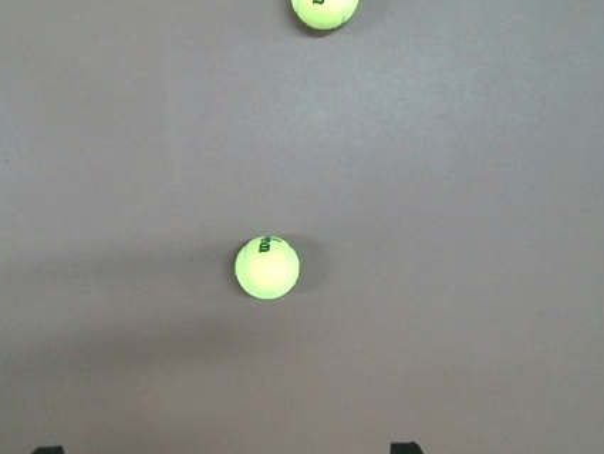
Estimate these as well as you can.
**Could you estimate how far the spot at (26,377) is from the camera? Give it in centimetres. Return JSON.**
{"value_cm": 63.4}

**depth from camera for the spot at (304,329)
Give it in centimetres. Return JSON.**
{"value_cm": 63.6}

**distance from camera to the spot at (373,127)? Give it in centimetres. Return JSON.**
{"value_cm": 60.7}

